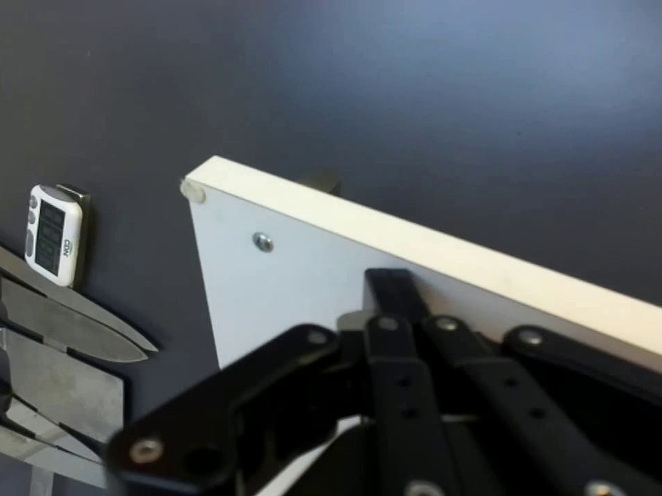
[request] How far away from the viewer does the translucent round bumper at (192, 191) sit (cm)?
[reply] The camera's distance to the translucent round bumper at (192, 191) comes out to 19.5 centimetres.
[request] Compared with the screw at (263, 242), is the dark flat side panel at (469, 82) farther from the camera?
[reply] yes
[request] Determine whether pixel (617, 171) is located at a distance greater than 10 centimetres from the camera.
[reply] yes
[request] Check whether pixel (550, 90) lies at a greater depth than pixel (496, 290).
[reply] yes
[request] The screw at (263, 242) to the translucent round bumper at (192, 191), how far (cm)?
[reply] distance from the screw at (263, 242) to the translucent round bumper at (192, 191) is roughly 3.5 centimetres
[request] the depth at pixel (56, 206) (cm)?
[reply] The depth of pixel (56, 206) is 41.4 centimetres.
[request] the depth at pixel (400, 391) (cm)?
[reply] Measured from the camera, pixel (400, 391) is 9.5 centimetres away.
